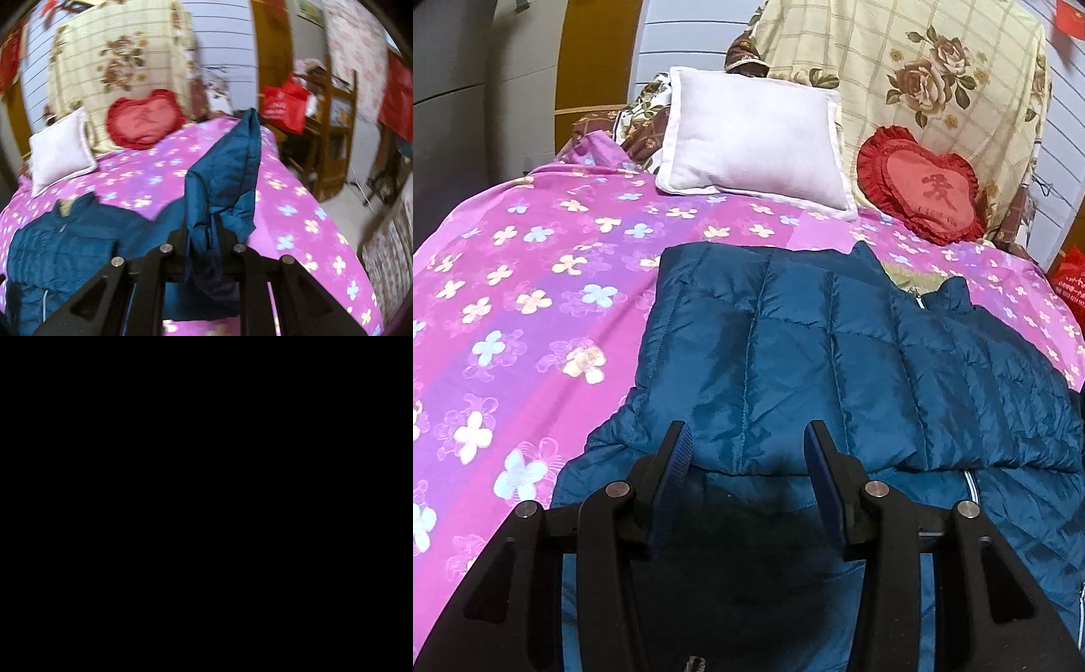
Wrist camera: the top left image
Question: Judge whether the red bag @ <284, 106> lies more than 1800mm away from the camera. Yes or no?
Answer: no

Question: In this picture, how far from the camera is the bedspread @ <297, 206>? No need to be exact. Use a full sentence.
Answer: The camera sees the bedspread @ <297, 206> at a depth of 339mm.

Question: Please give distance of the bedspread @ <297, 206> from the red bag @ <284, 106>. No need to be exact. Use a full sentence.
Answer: From the bedspread @ <297, 206> to the red bag @ <284, 106> it is 658mm.

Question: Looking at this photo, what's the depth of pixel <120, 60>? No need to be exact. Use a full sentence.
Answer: The camera's distance to pixel <120, 60> comes out to 591mm.

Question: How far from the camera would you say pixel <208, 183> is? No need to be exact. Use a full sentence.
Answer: From the lens, pixel <208, 183> is about 107mm away.

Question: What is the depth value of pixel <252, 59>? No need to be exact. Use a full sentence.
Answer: Pixel <252, 59> appears at a camera distance of 779mm.

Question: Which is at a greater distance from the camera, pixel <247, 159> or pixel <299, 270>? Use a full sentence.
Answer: From the camera's viewpoint, the farther of pixel <247, 159> and pixel <299, 270> is pixel <247, 159>.

